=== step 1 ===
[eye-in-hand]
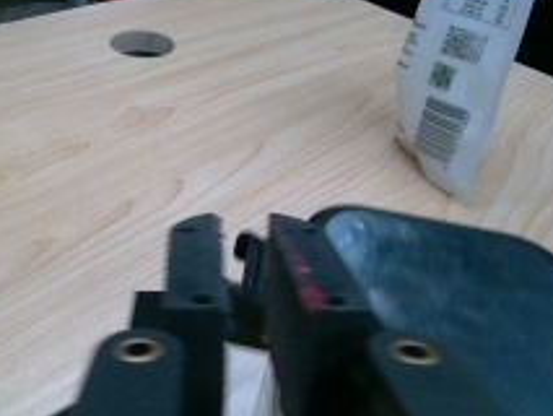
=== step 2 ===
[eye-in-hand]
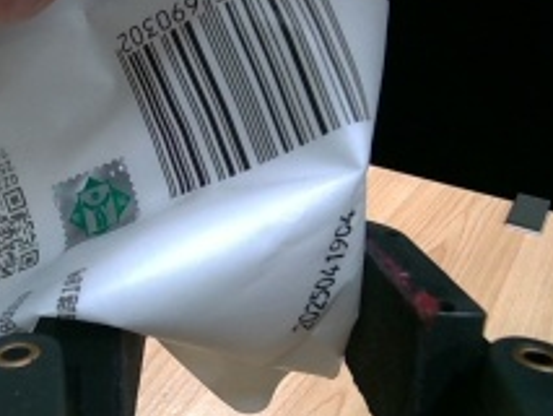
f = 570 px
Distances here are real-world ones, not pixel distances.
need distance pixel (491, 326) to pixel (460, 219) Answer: Measured point to point, pixel (491, 326) and pixel (460, 219) are 104 millimeters apart.
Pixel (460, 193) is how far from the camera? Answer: The distance between the lens and pixel (460, 193) is 418 millimeters.
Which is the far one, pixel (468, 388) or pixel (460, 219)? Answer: Between pixel (468, 388) and pixel (460, 219), the object deeper in the scene is pixel (460, 219).
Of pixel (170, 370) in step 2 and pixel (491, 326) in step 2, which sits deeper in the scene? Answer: Between pixel (170, 370) in step 2 and pixel (491, 326) in step 2, the greater distance from the camera belongs to pixel (491, 326) in step 2.
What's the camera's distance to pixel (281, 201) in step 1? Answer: Relative to the camera, pixel (281, 201) in step 1 sits at a depth of 306 millimeters.
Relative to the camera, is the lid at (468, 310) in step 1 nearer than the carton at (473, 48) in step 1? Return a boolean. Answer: true
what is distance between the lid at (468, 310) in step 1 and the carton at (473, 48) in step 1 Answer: The straight-line distance between the lid at (468, 310) in step 1 and the carton at (473, 48) in step 1 is 205 millimeters.
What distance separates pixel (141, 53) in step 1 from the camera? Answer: The z-distance from the camera to pixel (141, 53) in step 1 is 416 millimeters.
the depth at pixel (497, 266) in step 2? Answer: The camera sees pixel (497, 266) in step 2 at a depth of 344 millimeters.
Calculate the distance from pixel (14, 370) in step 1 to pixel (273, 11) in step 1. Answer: The real-world distance between pixel (14, 370) in step 1 and pixel (273, 11) in step 1 is approximately 413 millimeters.
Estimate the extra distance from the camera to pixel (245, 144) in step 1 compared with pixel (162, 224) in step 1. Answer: Measured from the camera, pixel (245, 144) in step 1 sits behind pixel (162, 224) in step 1 by 70 millimeters.
